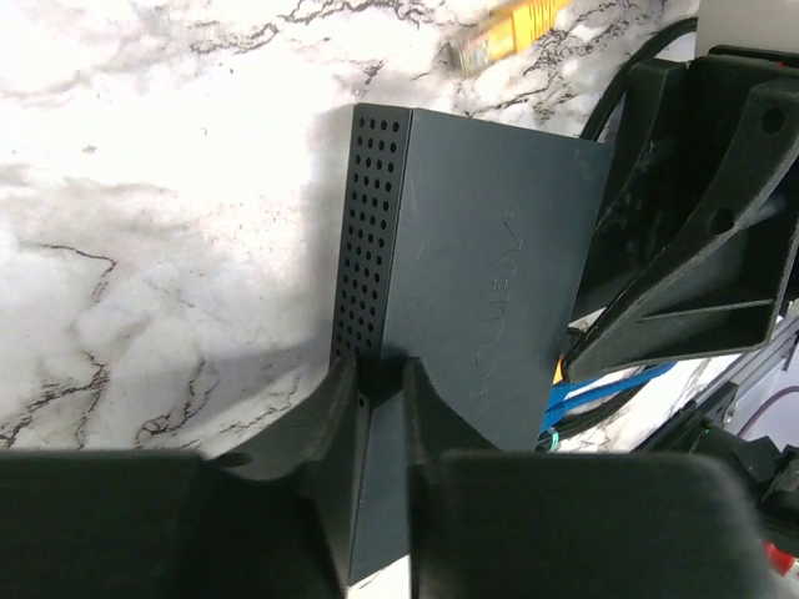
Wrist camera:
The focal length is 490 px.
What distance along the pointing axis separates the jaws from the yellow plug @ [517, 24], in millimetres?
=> 86
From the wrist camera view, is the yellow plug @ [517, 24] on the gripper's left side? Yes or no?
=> no
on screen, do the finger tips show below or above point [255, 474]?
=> above
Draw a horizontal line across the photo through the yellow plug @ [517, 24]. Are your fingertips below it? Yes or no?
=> yes
